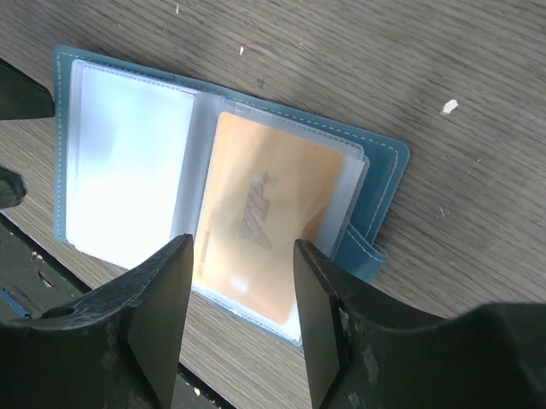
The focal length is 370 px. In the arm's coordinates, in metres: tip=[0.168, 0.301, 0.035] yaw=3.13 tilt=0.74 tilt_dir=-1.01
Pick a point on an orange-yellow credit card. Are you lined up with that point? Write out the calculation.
Orange-yellow credit card: at (267, 209)
Where the gripper would land, going straight down: (251, 238)
Gap right in the picture ≈ 0.008 m
Gap up in the picture ≈ 0.014 m
Picture right, in the arm's axes = (cos(yaw), sin(yaw)) = (cos(3.13), sin(3.13)) = (-1.000, 0.012)
Picture up, in the arm's axes = (-sin(yaw), cos(yaw)) = (-0.012, -1.000)
Move = gap right * picture right + gap up * picture up = 0.008 * (-1.000, 0.012) + 0.014 * (-0.012, -1.000) = (-0.008, -0.014) m
New position = tip + move = (0.168, 0.301) + (-0.008, -0.014) = (0.160, 0.287) m
Length of the move = sqrt((-0.008)^2 + (-0.014)^2) = 0.016 m
Lined up (within 0.02 m)? 0.016 < 0.02, so yes
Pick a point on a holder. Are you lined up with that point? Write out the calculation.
Holder: at (125, 153)
Where the gripper would land, going straight down: (251, 238)
Gap right in the picture ≈ -0.061 m
Gap up in the picture ≈ 0.032 m
Picture right, in the arm's axes = (cos(yaw), sin(yaw)) = (cos(3.13), sin(3.13)) = (-1.000, 0.012)
Picture up, in the arm's axes = (-sin(yaw), cos(yaw)) = (-0.012, -1.000)
Move = gap right * picture right + gap up * picture up = -0.061 * (-1.000, 0.012) + 0.032 * (-0.012, -1.000) = (0.061, -0.033) m
New position = tip + move = (0.168, 0.301) + (0.061, -0.033) = (0.229, 0.268) m
Length of the move = sqrt(0.061^2 + (-0.033)^2) = 0.069 m
Lined up (within 0.02 m)? 0.069 >= 0.02, so no
